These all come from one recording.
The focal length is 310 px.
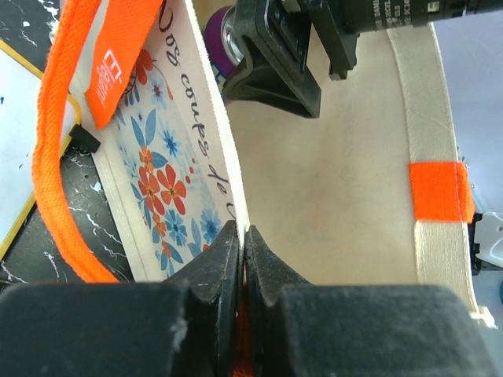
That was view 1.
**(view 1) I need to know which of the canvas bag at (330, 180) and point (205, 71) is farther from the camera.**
canvas bag at (330, 180)

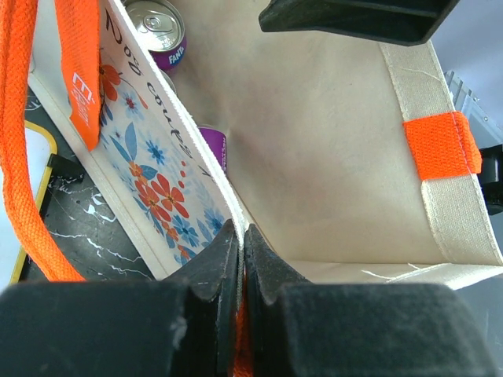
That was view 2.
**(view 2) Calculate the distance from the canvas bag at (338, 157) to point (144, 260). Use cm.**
22.1

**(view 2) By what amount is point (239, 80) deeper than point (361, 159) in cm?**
7.7

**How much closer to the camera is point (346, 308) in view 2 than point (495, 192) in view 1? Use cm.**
66.0

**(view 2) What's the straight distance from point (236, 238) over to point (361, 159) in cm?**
13.4

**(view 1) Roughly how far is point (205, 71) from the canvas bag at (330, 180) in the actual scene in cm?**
15.2

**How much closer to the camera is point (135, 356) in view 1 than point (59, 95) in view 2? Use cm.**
27.4

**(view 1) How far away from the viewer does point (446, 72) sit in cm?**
59.0

